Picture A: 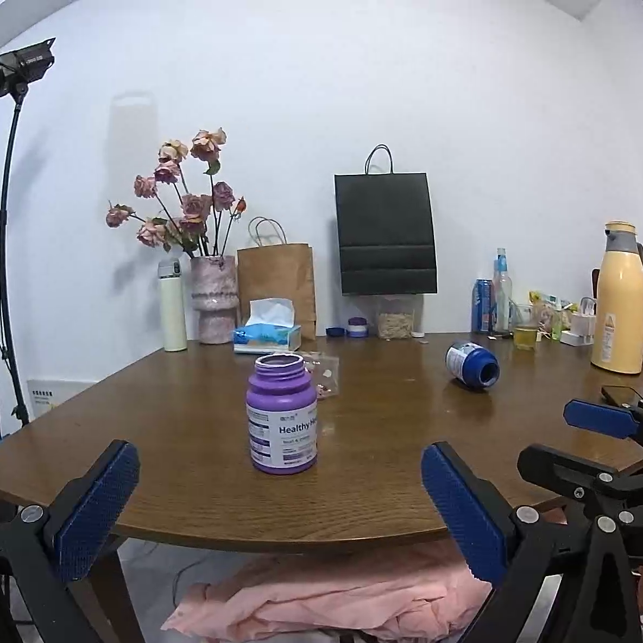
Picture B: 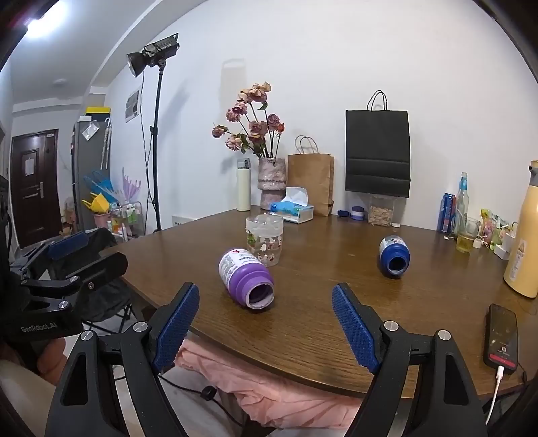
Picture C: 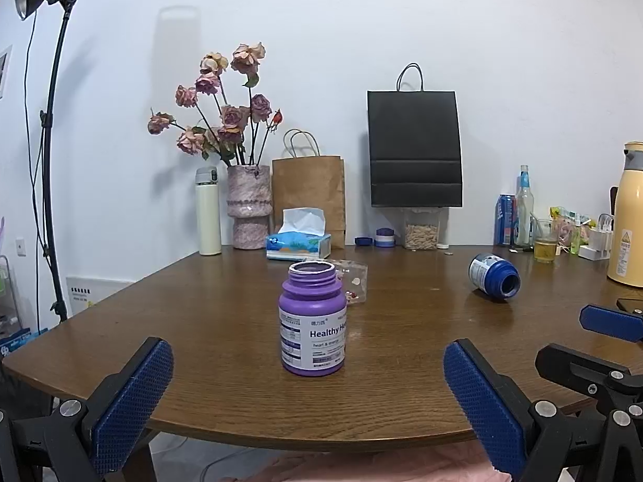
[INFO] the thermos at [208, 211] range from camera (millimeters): 816
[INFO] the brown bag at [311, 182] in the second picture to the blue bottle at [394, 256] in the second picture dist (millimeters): 589
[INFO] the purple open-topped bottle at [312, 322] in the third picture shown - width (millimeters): 61
